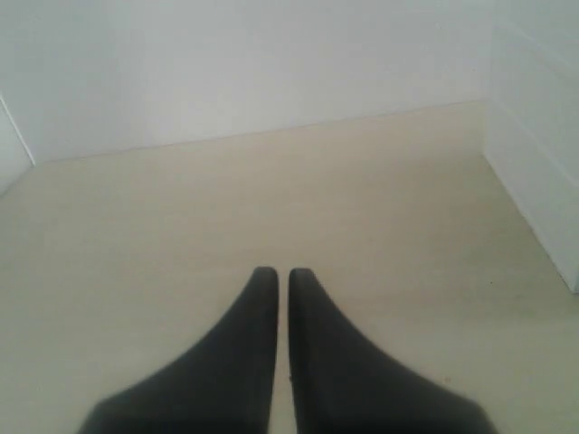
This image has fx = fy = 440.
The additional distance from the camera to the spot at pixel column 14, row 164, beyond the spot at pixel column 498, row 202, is 0.15m.
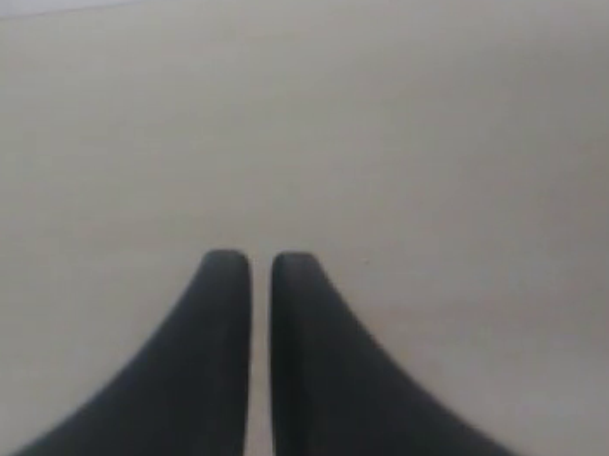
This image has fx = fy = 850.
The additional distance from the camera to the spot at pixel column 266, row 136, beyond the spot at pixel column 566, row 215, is 0.06m.
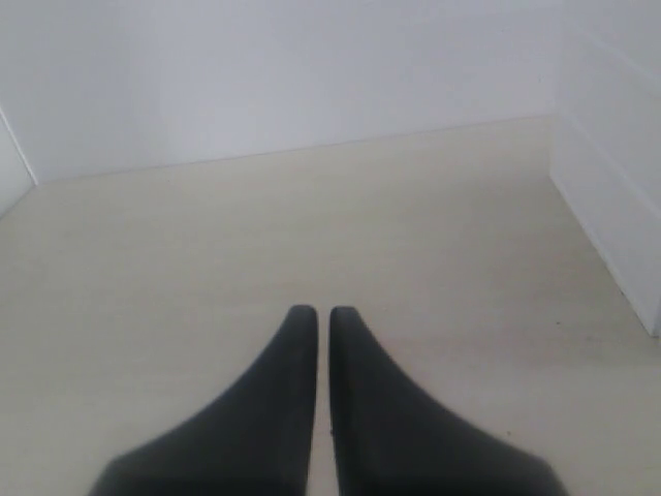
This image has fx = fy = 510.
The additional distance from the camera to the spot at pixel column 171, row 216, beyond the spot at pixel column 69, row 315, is 0.11m.
